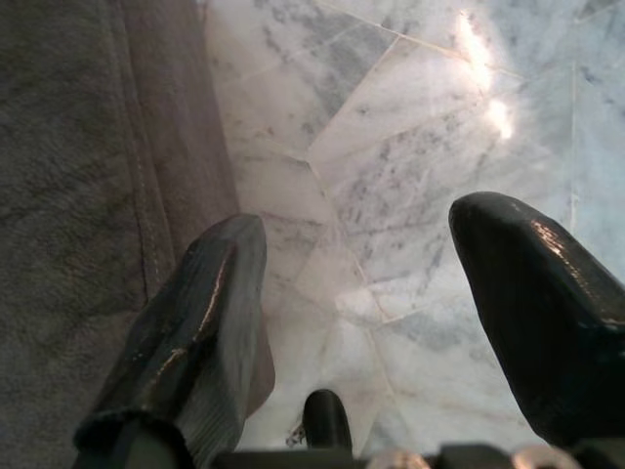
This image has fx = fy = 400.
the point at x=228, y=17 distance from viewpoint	88.3 centimetres
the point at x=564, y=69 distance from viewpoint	72.4 centimetres
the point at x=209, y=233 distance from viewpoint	8.4 centimetres
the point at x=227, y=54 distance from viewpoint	86.3 centimetres
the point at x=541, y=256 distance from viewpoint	6.8 centimetres
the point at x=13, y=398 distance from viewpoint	15.1 centimetres
